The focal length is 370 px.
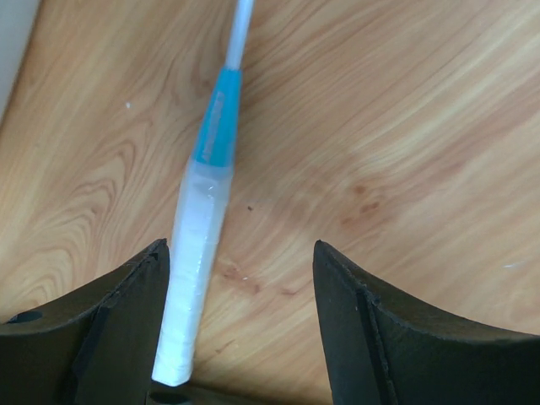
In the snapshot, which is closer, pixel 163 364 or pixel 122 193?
pixel 122 193

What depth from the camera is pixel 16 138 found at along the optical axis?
20.9cm

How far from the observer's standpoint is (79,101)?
0.192 meters

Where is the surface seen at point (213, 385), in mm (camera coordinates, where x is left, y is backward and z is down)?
(43, -271, 138)

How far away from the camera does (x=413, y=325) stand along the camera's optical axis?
74mm

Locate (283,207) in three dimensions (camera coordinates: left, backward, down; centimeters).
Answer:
(-0.7, -19.8, 0.3)

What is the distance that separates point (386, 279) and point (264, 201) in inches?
3.18

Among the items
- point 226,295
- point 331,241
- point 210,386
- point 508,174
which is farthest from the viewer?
point 210,386

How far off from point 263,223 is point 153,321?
98 millimetres

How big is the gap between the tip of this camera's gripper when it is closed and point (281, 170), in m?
0.057

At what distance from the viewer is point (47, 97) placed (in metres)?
0.194

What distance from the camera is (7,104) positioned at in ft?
0.654

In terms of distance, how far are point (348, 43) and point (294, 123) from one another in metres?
0.042

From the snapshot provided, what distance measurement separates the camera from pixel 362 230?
19.6 centimetres

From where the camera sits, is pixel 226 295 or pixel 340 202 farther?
pixel 226 295

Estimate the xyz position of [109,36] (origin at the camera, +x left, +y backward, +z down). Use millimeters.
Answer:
(79, -174, -82)

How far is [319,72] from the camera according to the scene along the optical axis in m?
0.166

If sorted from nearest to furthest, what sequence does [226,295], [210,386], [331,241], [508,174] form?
[508,174], [331,241], [226,295], [210,386]

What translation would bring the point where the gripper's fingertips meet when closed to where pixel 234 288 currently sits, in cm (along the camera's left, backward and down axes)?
(1.0, -8.0, 3.6)

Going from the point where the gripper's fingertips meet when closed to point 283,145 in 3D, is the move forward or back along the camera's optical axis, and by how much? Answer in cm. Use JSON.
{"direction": "forward", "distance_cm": 3.5}

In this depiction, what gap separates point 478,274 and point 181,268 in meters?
0.157

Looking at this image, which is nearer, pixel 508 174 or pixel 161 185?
pixel 508 174

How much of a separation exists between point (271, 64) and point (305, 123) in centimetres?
3.1

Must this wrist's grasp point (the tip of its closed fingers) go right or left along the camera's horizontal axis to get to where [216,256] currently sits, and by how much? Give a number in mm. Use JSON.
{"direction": "left", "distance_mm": 21}

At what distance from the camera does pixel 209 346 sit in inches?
10.00

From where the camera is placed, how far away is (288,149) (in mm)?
184

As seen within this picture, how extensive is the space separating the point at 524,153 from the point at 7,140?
276 millimetres
